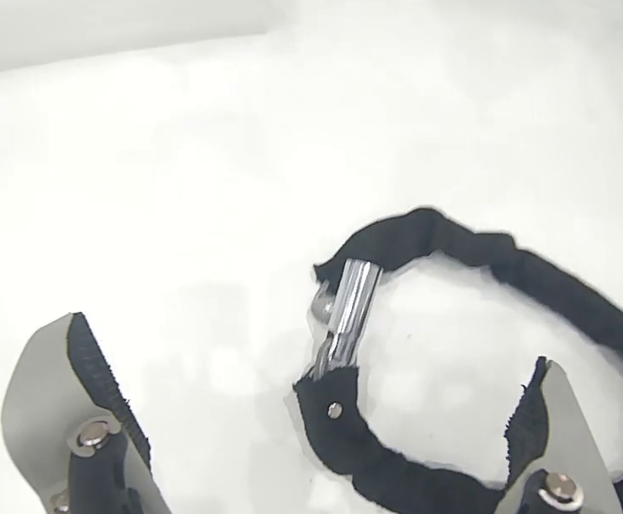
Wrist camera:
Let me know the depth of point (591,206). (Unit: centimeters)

26.8 centimeters

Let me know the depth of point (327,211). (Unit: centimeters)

25.2 centimeters

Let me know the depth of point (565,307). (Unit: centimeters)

23.0 centimeters

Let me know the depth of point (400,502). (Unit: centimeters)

17.7 centimeters

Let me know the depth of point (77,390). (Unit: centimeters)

8.7 centimeters

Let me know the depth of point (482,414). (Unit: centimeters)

20.9 centimeters

